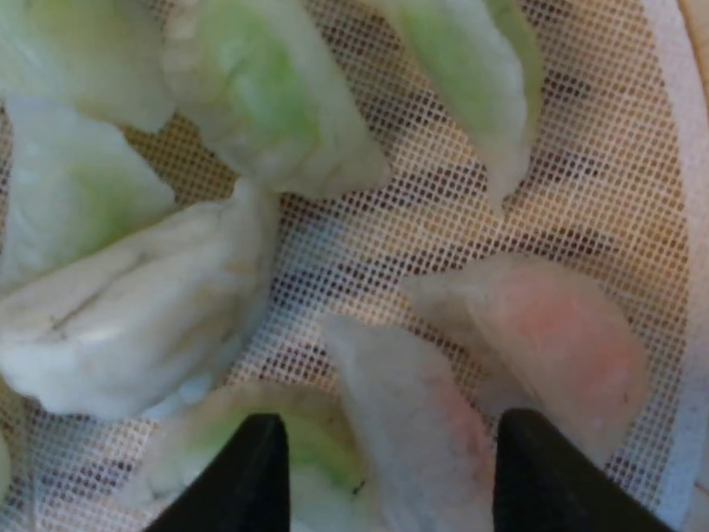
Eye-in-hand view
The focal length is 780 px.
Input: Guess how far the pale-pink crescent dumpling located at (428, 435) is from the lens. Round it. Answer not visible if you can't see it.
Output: ~12 cm
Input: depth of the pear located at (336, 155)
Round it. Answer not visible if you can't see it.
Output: not visible
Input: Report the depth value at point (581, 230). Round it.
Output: ~14 cm
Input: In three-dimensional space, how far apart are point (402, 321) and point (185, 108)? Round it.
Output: ~5 cm
